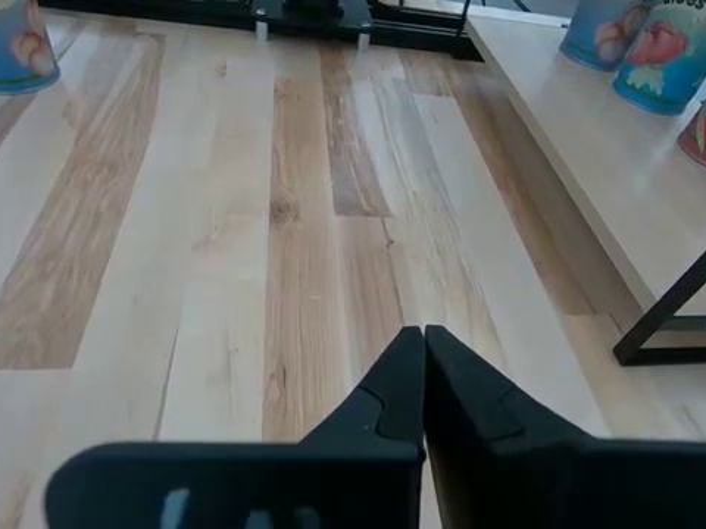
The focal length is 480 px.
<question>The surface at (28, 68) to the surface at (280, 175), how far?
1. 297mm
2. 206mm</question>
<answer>2.</answer>
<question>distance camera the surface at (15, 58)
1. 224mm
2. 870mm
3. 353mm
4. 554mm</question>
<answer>3.</answer>
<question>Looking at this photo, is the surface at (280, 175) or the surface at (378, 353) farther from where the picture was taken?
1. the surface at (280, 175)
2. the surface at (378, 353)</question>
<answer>1.</answer>
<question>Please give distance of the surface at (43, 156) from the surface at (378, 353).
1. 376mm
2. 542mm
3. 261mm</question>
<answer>3.</answer>
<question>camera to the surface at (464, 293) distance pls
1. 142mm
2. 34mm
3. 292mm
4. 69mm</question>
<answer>3.</answer>
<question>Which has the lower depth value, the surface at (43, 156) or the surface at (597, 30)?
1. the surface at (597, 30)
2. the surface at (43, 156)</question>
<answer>2.</answer>
